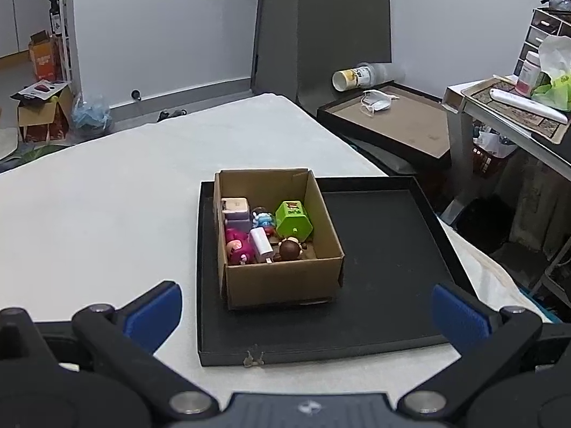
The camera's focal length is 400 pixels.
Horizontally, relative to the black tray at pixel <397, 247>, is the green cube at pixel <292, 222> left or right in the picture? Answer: left
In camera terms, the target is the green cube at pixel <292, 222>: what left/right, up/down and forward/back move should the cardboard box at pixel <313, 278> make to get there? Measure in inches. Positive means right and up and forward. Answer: -1.2, +2.6, +4.0
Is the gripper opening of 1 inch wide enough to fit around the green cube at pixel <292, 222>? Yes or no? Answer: no
